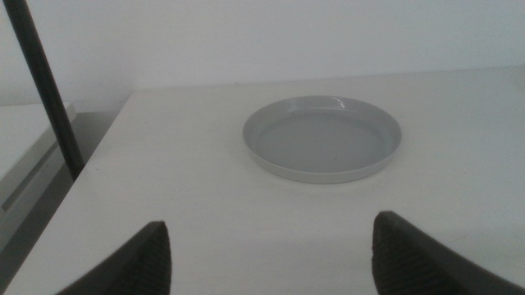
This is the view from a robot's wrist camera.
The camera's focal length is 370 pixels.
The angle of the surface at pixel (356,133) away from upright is 90 degrees.
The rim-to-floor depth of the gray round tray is 0.016 meters.
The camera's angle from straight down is 59 degrees.
